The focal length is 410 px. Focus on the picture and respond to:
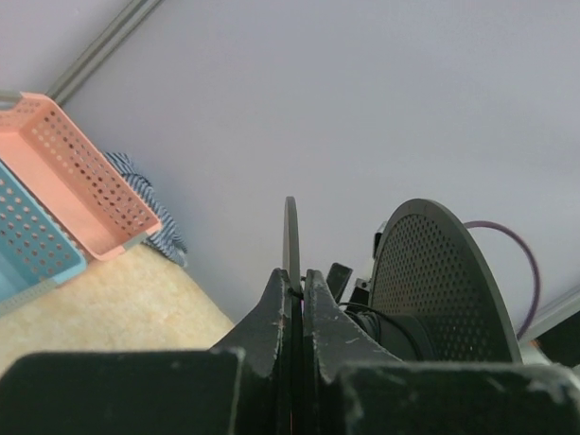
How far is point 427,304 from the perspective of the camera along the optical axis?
0.188 m

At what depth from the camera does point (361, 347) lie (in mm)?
79

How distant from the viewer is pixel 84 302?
587 millimetres

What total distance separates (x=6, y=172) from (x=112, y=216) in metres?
0.235

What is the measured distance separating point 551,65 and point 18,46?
3.074ft

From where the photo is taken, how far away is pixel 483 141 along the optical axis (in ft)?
2.648

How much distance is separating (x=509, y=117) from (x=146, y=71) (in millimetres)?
731

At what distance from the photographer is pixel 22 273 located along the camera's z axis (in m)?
0.523

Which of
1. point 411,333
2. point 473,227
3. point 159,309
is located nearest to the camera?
point 411,333

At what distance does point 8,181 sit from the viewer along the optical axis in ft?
1.657

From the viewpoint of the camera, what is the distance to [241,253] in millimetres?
919

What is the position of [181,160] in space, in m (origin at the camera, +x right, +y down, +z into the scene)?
(-0.231, -0.122, 0.877)

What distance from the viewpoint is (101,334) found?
571 mm

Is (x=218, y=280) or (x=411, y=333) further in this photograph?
(x=218, y=280)

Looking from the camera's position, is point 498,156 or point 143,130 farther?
point 143,130

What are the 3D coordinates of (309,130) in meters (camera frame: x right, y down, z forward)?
(0.041, -0.178, 0.835)

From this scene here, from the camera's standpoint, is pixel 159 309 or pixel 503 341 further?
pixel 159 309

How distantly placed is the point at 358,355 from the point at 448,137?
81.9cm

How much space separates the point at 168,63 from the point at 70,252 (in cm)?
47.4

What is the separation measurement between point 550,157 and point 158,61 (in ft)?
2.655

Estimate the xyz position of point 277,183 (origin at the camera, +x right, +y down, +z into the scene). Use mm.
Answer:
(-26, -71, 871)

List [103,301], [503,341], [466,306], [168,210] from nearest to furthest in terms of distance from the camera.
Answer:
[503,341] → [466,306] → [103,301] → [168,210]

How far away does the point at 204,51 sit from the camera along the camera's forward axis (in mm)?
815
